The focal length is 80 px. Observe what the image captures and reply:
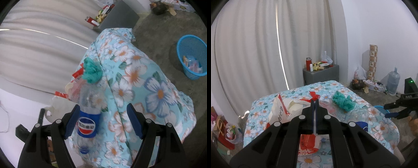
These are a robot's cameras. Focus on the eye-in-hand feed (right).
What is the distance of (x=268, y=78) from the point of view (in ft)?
3.186

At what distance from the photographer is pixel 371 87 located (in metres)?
1.168

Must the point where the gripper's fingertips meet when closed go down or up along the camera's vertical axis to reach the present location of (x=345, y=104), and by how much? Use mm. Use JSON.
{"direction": "down", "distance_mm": 54}

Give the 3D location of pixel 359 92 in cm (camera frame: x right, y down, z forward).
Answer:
(76.8, 16.9, 120.3)

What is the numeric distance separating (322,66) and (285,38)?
2.238 feet

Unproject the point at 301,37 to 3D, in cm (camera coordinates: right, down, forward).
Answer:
(-20.9, -70.9, 109.9)

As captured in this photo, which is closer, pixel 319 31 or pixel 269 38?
pixel 269 38

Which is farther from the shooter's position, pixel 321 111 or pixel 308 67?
pixel 308 67

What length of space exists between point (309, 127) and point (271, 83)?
1.131m

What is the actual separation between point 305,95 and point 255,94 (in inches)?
38.11

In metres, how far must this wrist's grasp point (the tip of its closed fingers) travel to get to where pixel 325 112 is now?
0.042

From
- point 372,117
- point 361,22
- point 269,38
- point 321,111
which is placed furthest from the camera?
point 361,22

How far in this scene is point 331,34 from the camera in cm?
131.7

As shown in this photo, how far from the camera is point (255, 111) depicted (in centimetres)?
32.9

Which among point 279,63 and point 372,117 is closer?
point 372,117

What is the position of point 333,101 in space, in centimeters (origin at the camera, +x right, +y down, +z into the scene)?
(8.5, 8.8, 35.0)

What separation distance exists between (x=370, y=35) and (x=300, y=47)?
4.692 feet

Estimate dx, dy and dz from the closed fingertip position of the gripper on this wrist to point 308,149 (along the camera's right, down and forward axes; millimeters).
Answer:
(-18, 160, 36)

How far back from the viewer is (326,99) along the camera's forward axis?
39.0 centimetres

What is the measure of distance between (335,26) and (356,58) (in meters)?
0.728

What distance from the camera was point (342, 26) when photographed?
104.3 cm

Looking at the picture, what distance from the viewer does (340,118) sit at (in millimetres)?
269

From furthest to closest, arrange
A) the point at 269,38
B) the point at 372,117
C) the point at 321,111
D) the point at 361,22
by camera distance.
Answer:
the point at 361,22 > the point at 269,38 > the point at 372,117 > the point at 321,111

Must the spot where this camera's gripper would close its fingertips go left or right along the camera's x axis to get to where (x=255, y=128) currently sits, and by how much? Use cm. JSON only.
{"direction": "left", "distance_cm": 25.8}

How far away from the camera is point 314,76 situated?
1047 millimetres

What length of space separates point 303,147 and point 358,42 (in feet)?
5.569

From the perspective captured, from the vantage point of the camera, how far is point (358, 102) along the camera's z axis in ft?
1.155
